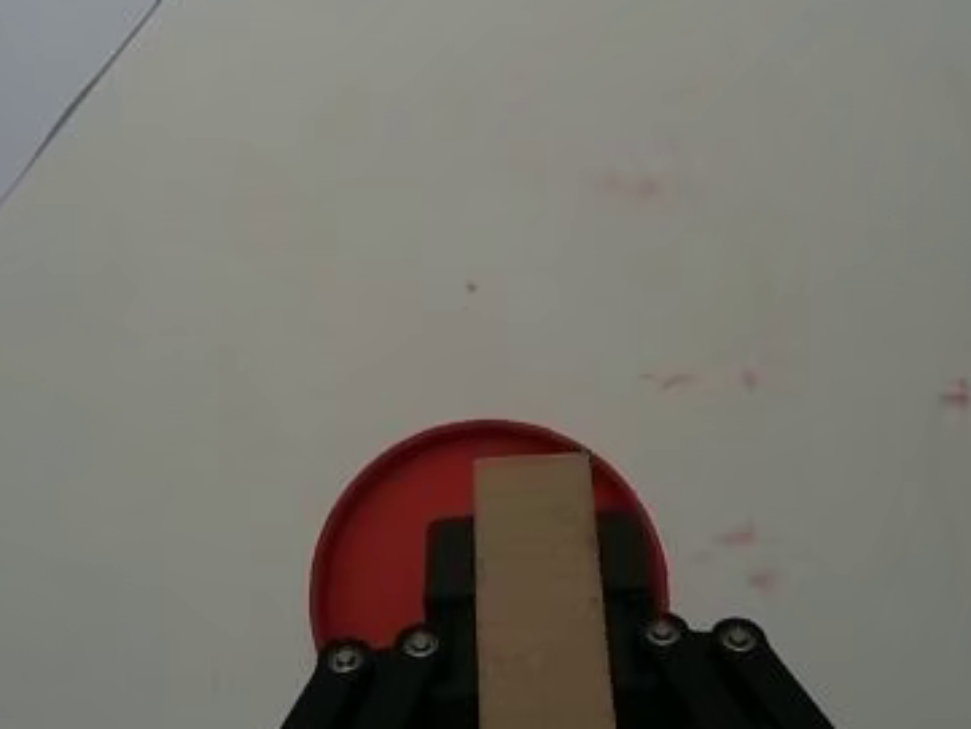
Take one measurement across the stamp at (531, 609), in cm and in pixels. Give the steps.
True size ≈ 1.7 cm
Edge pixels: (477, 612), (603, 607)
Size in the image = sqrt((603 - 477)^2 + (612 - 607)^2) = 126 px
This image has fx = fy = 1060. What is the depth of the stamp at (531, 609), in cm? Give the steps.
Distance = focal length * true size / size in the image = 1060 * 1.7 / 126 = 14.3 cm
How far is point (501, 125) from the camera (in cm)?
27.0
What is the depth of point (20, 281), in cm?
24.4
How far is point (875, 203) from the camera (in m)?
0.256
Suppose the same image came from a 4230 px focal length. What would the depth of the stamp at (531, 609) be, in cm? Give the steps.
Distance = focal length * true size / size in the image = 4230 * 1.7 / 126 = 57.1 cm
